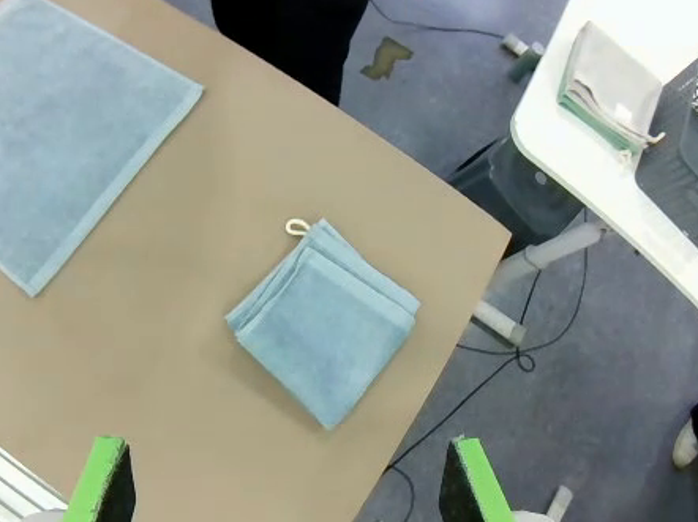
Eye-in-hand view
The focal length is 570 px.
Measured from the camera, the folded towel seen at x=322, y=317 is 66 cm away.
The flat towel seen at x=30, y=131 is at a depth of 64 cm.
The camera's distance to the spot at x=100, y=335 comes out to 61 cm.
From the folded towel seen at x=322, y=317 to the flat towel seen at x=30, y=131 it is 44 cm.
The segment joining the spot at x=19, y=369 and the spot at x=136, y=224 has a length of 22 cm.
